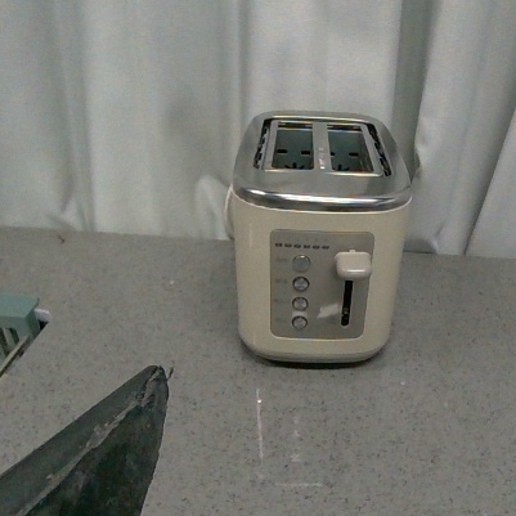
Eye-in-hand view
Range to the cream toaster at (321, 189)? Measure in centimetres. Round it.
It's roughly 40 centimetres from the lens.
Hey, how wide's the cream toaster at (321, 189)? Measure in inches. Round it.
I'd say 6 inches.
